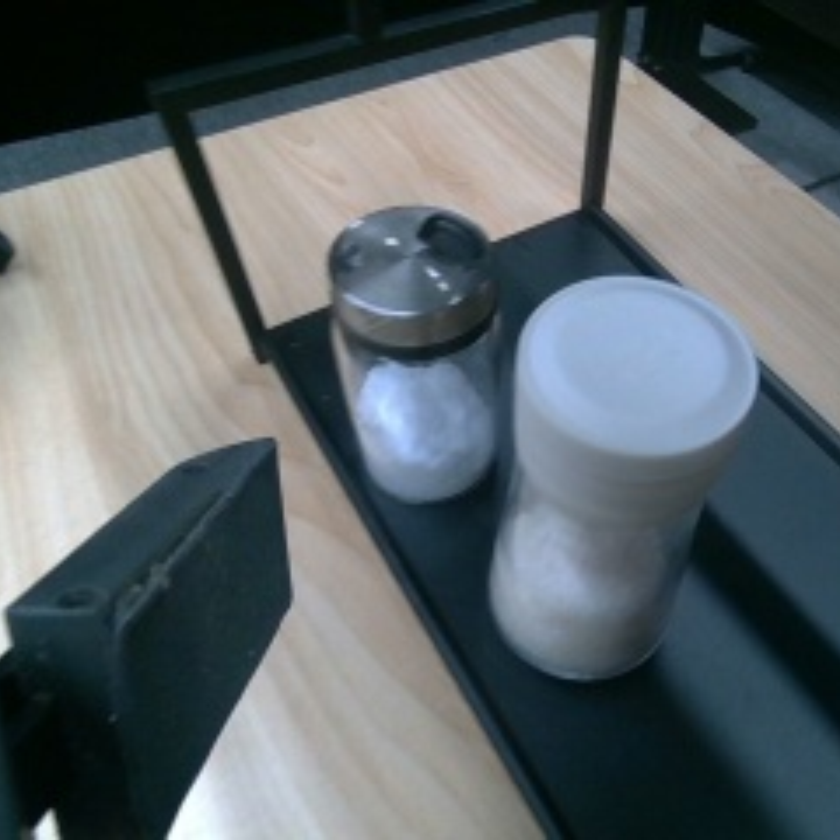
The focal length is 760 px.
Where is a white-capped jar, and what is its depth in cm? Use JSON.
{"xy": [610, 474], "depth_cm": 17.0}
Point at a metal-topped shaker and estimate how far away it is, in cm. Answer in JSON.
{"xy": [418, 351], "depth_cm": 24.1}
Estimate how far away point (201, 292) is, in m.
0.398
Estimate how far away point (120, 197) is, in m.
0.444
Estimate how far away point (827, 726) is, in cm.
26.1
